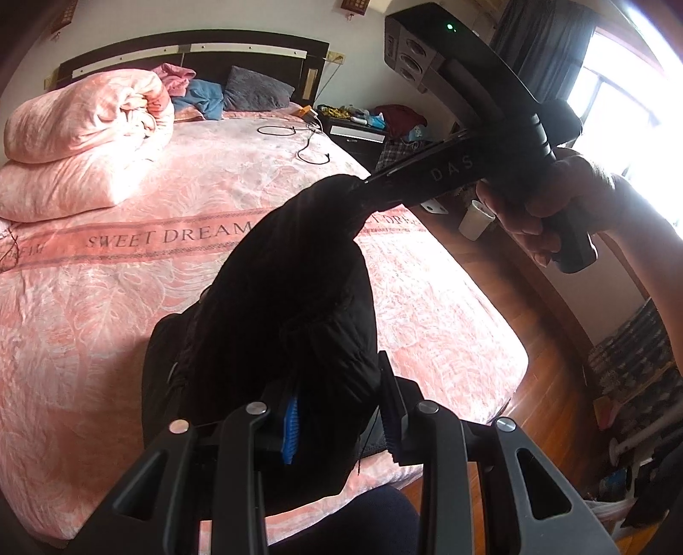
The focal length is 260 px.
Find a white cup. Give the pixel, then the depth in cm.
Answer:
[474,218], 185.3 cm

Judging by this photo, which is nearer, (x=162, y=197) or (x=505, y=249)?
(x=162, y=197)

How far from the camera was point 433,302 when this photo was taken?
0.572 meters

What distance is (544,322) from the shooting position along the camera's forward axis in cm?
154.7

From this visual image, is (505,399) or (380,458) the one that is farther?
(505,399)

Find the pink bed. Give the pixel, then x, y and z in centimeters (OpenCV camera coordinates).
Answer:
(128, 325), at (-35.0, 5.7, 32.4)

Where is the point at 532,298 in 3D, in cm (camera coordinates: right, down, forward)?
(155.4, 6.7, 171.0)

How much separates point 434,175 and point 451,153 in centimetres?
1.3

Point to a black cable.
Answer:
[299, 150]

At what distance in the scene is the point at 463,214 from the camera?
2.247 m

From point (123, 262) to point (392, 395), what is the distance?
0.552 meters

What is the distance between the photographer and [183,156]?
0.714 metres

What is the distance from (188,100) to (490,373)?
5.559 feet

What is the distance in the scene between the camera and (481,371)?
0.465 metres

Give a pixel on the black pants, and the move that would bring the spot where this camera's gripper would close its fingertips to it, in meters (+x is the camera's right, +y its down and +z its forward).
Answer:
[290,299], offset (-0.022, -0.031, -0.016)

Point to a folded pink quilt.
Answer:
(86, 141)

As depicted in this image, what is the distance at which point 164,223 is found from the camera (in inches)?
19.33

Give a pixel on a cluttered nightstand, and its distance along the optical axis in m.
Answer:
(363, 124), 1.659 m

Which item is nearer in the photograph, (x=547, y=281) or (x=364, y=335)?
(x=364, y=335)

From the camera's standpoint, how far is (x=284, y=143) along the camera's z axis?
98.2cm

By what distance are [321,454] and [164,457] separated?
0.066 meters

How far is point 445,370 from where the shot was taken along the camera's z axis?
446 millimetres

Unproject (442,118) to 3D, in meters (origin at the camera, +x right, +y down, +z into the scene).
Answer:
(1.057, -1.797, 2.154)
